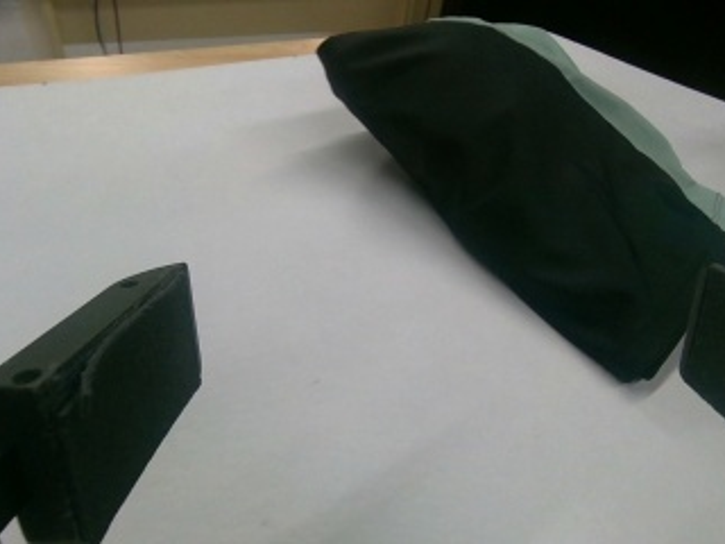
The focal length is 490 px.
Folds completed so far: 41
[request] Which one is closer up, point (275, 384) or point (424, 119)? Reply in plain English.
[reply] Point (275, 384) is closer.
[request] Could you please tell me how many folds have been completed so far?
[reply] So far, 41 folds have been completed.
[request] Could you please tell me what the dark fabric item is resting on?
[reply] A white surface
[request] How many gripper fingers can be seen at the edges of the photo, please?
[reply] There are two gripper fingers visible.
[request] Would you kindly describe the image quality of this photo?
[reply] The photo is somewhat soft and grainy.
